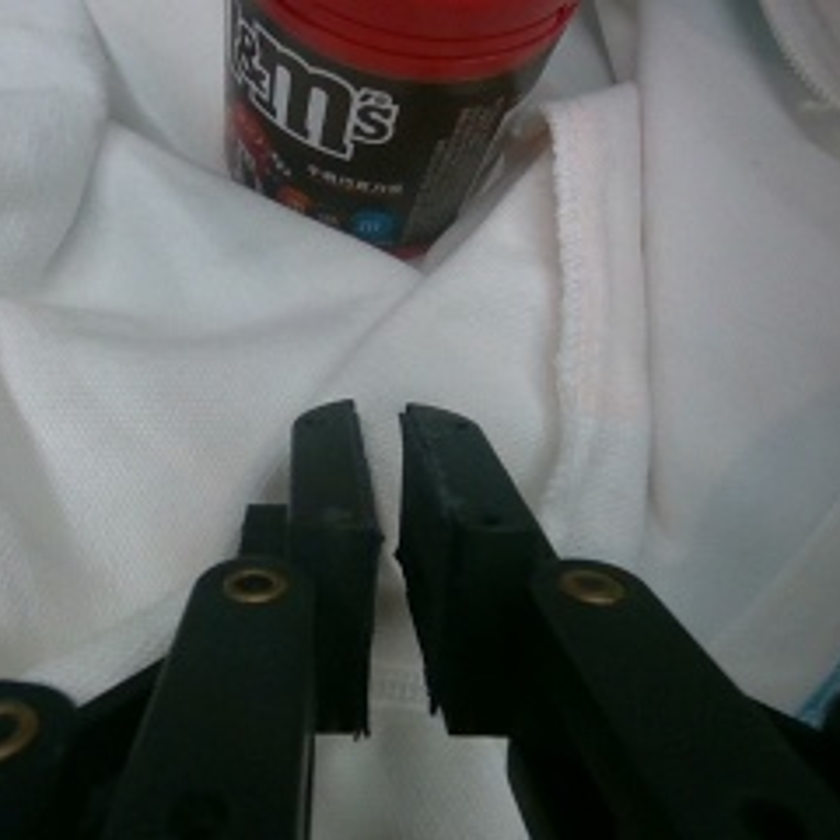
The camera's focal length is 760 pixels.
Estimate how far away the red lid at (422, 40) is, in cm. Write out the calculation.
Real size ≈ 4.2 cm
Edges: (302, 40), (554, 40)
Size in the image = 554 − 302 = 252 px
Distance = focal length × real size ÷ size in the image = 760 × 4.2 ÷ 252 = 12.7 cm
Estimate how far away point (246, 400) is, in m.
0.10
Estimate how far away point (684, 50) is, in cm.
15.6
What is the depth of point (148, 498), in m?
0.09
